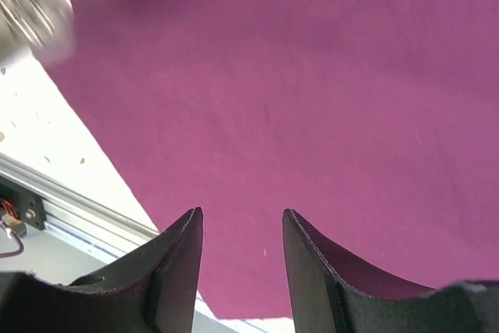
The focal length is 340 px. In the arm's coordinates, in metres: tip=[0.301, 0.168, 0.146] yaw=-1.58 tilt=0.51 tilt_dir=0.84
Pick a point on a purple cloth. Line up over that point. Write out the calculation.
Purple cloth: pixel (337, 91)
Going straight down, the gripper lands at: (314, 112)
Error right in the image ≈ 0.015 m
Error up in the image ≈ 0.017 m
Image right, in the arm's axes = (cos(yaw), sin(yaw)) = (cos(-1.58), sin(-1.58)) = (-0.009, -1.000)
Image up, in the arm's axes = (-sin(yaw), cos(yaw)) = (1.000, -0.009)
Move = error right × image right + error up × image up = 0.015 × (-0.009, -1.000) + 0.017 × (1.000, -0.009) = (0.017, -0.015) m
New position = tip + move = (0.301, 0.168) + (0.017, -0.015) = (0.318, 0.153) m
Length of the move = √(0.017² + (-0.015)²) = 0.023 m
Lined up already (within 0.02 m)? 0.023 ≥ 0.02, so no
